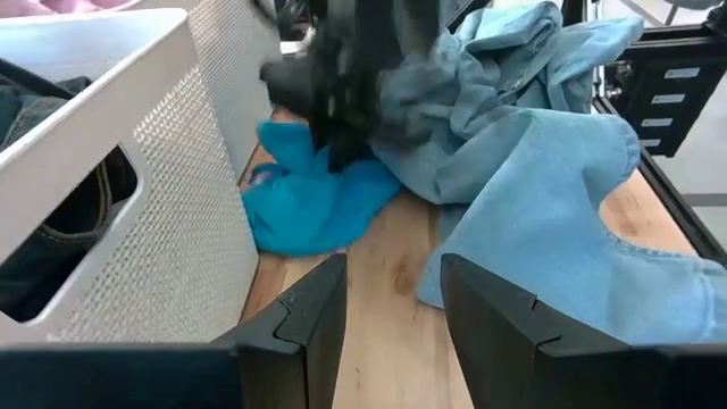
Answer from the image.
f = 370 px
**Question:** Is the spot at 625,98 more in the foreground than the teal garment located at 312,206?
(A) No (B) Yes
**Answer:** A

